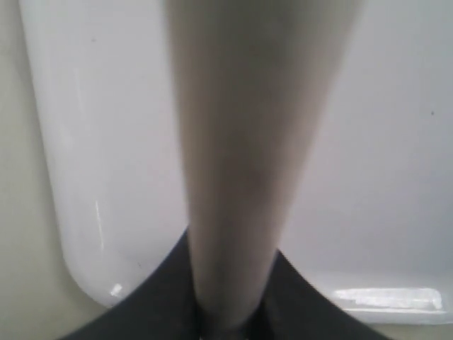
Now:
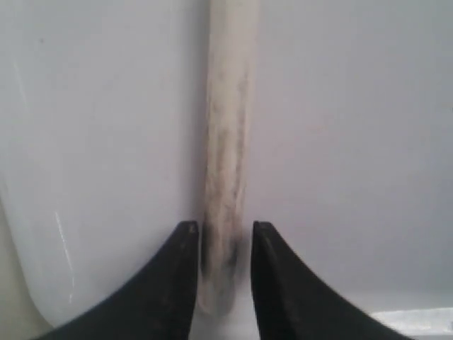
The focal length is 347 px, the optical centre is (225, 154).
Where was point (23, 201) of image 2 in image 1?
[69, 174]
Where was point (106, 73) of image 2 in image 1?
[147, 70]
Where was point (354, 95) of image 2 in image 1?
[350, 98]
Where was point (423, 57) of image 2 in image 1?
[408, 69]
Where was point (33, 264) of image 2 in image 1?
[72, 229]
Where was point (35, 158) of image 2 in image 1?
[82, 138]
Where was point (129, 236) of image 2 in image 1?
[154, 210]
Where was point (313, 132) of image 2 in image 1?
[315, 127]
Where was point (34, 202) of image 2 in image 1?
[78, 176]
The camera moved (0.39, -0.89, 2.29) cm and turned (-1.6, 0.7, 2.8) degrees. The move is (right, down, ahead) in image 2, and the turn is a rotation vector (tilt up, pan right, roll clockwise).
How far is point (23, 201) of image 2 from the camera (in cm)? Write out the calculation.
In image 1: (69, 174)
Lens distortion: small
With the camera's turn undone = (69, 174) rotated by (1.6, -0.7, -2.8) degrees = (65, 172)
Disparity in x = 65 − 23 = 42 px
Pixels from centre = 65 − 225 = -160 px
Depth = (focal length × move right − pixels from centre × move ahead) ÷ disparity = (347 × 0.39 − (-160) × 2.29) ÷ 42 = (135.33 − (-366.4)) ÷ 42 = 501.73 ÷ 42 = 11.9 cm
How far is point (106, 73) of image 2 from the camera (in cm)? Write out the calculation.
In image 1: (147, 70)
Lens distortion: small
With the camera's turn undone = (147, 70) rotated by (1.6, -0.7, -2.8) degrees = (138, 63)
Disparity in x = 138 − 106 = 32 px
Pixels from centre = 138 − 225 = -87 px
Depth = (focal length × move right − pixels from centre × move ahead) ÷ disparity = (347 × 0.39 − (-87) × 2.29) ÷ 32 = (135.33 − (-199.23)) ÷ 32 = 334.56 ÷ 32 = 10.5 cm
